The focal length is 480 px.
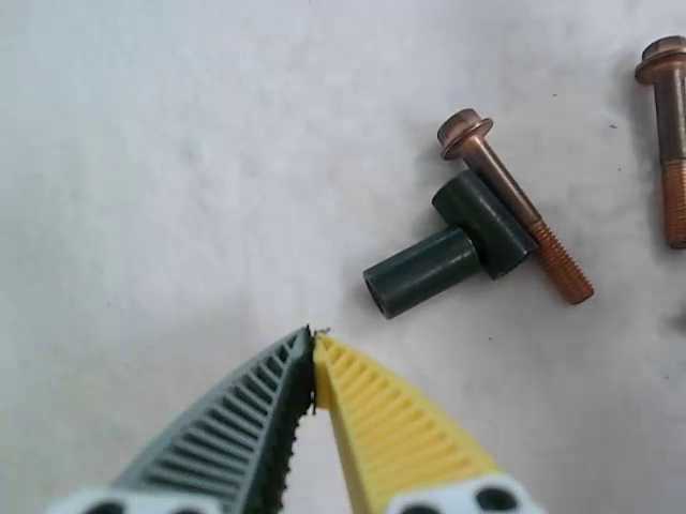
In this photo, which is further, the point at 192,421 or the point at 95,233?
the point at 95,233

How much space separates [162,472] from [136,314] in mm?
107

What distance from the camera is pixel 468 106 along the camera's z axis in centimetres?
19.4

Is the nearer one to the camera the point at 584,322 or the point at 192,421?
the point at 192,421

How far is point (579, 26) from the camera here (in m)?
0.198

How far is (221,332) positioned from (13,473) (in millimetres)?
87

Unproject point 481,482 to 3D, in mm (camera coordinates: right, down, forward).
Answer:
(23, 37, 81)

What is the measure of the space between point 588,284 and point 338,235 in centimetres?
9.0

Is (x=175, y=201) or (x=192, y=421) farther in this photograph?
(x=175, y=201)

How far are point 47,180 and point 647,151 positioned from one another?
0.236 m

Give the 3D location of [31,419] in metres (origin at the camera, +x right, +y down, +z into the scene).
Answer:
(-0.112, 0.057, 0.174)

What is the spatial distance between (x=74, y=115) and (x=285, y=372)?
162 millimetres

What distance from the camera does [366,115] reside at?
197 millimetres

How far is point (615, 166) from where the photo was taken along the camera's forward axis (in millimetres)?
183

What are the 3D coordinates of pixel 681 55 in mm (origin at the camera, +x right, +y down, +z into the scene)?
(123, -75, 175)

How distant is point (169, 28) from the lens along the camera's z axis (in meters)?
0.213

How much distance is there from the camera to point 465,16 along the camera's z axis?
202 mm

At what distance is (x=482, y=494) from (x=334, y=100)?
162 mm

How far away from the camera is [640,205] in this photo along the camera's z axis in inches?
6.92

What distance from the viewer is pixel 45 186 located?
199 mm

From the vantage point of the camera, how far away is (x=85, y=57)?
213 mm
